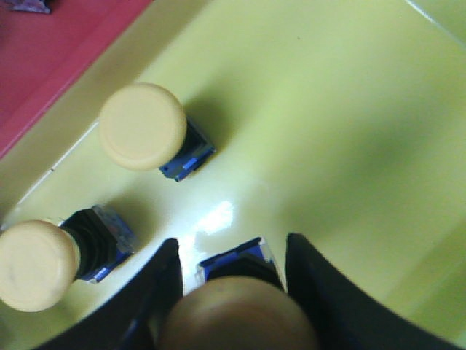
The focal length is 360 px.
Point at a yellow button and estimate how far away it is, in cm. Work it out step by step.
Location: (143, 118)
Opposite edges: (99, 126), (186, 126)
Size in pixels = 186 - 99 = 87 px
Real size ~ 3.8 cm
Depth = focal length * real size / size in pixels = 360 * 3.8 / 87 = 15.7 cm
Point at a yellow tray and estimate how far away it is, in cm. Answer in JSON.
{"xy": [329, 103], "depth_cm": 22.4}
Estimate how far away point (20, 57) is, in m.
0.25
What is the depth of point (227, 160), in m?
0.23
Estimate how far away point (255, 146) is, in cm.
22.8
